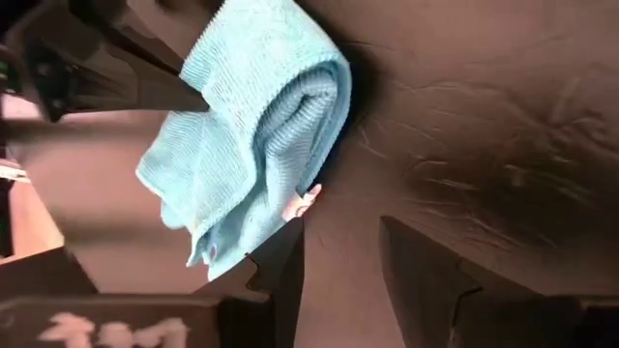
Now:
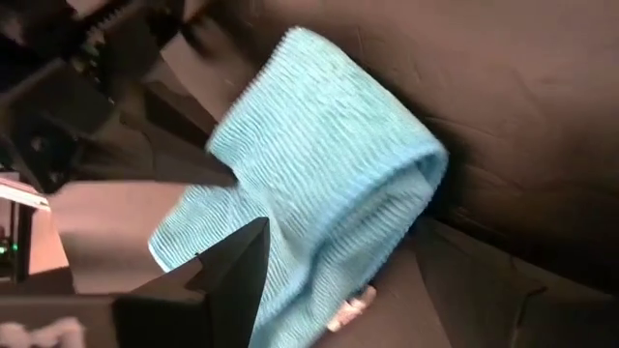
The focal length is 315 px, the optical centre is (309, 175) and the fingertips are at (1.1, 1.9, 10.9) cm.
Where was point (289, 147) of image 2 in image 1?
[235, 65]
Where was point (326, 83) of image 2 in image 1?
[262, 14]
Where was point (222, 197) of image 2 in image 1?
[196, 120]
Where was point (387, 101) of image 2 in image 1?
[305, 23]
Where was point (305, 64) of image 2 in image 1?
[248, 1]
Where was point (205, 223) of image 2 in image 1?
[183, 145]
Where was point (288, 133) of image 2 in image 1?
[234, 55]
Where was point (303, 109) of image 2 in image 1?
[244, 36]
